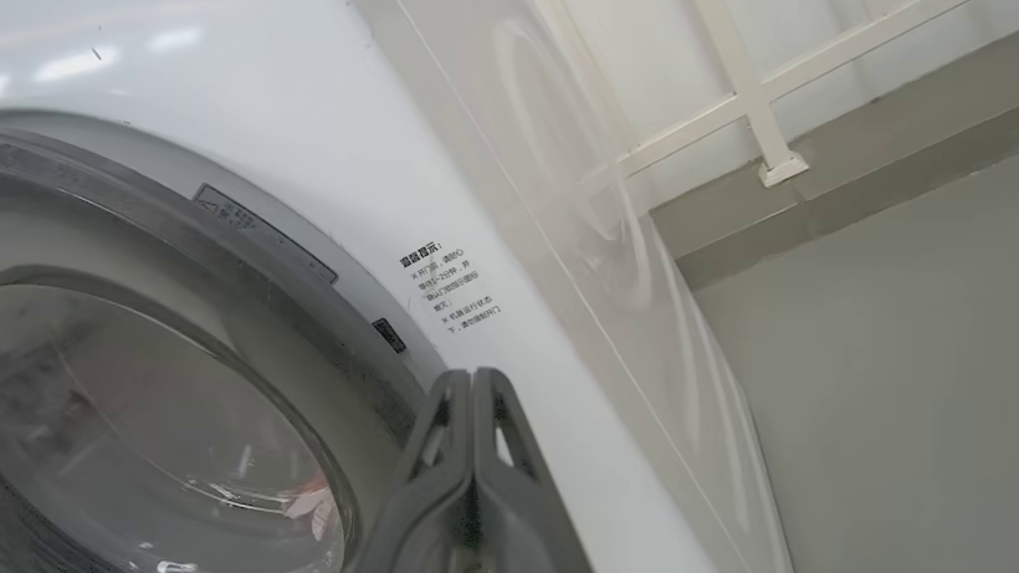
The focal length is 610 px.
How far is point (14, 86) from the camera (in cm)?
28.0
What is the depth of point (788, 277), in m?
0.886
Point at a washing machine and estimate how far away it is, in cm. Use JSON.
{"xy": [137, 154], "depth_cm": 26.6}
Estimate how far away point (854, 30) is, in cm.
86.9
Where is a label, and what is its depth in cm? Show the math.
Position in the image: (446, 275)
Edges: (425, 245), (478, 323)
Size in the image = √((478 − 425)² + (323 − 245)²) = 94 px
Real size ≈ 4.5 cm
Depth = focal length × real size / size in the image = 610 × 4.5 / 94 = 29.2 cm
